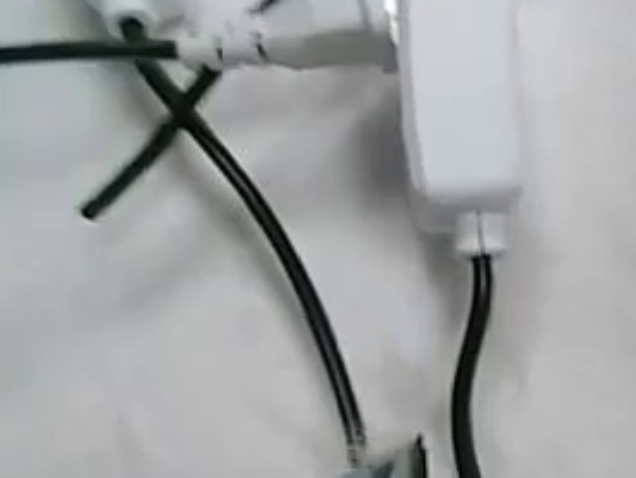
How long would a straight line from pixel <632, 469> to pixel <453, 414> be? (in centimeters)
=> 3.0 centimeters
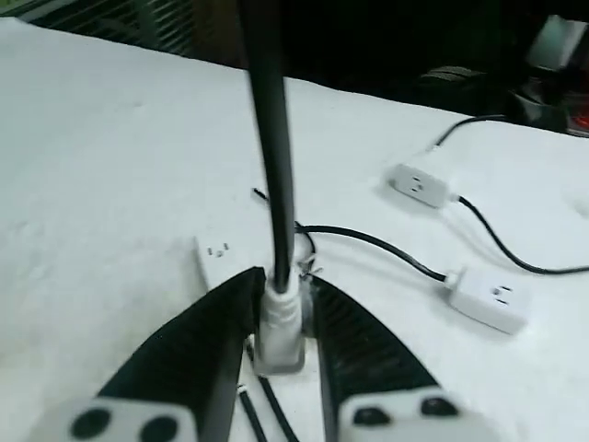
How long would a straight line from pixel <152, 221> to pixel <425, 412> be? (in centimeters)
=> 31.8 centimeters
